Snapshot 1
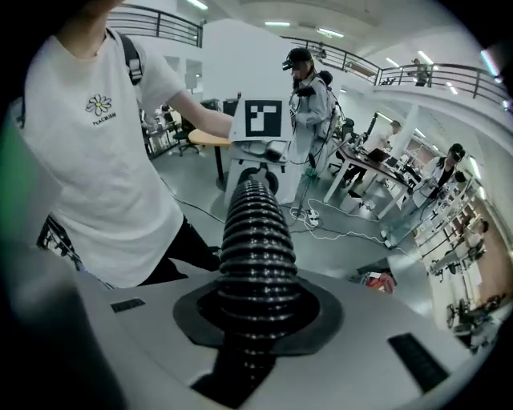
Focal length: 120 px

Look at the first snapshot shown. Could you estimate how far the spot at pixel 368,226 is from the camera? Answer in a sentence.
The depth of the spot at pixel 368,226 is 141 centimetres.
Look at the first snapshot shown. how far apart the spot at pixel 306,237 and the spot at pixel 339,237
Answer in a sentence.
The distance separating the spot at pixel 306,237 and the spot at pixel 339,237 is roughly 44 centimetres.
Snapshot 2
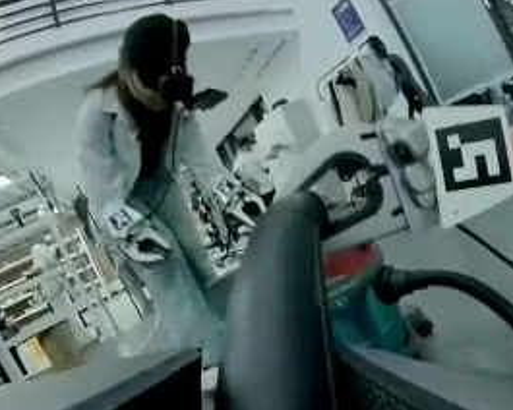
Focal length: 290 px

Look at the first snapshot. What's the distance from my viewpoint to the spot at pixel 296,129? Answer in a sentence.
Relative to the camera, the spot at pixel 296,129 sits at a depth of 96 centimetres.
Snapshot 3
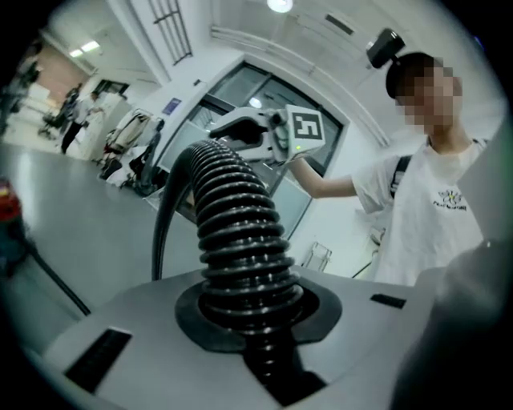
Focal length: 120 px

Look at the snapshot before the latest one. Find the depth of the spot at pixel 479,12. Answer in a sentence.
From where the picture was taken, the spot at pixel 479,12 is about 188 centimetres away.
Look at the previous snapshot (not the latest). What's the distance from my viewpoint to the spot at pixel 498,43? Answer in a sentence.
In camera coordinates, the spot at pixel 498,43 has a depth of 186 centimetres.
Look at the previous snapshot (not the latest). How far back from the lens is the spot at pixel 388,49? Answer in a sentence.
The z-distance from the camera to the spot at pixel 388,49 is 247 centimetres.
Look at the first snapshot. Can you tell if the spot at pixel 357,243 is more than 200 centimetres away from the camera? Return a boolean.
false
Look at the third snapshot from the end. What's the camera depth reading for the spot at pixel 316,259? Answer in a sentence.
The camera sees the spot at pixel 316,259 at a depth of 108 centimetres.
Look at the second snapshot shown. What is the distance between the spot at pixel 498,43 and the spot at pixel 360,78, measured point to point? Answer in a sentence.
The direct distance between the spot at pixel 498,43 and the spot at pixel 360,78 works out to 128 centimetres.
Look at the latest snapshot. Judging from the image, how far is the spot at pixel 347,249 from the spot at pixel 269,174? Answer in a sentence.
The estimated distance from the spot at pixel 269,174 to the spot at pixel 347,249 is 276 centimetres.
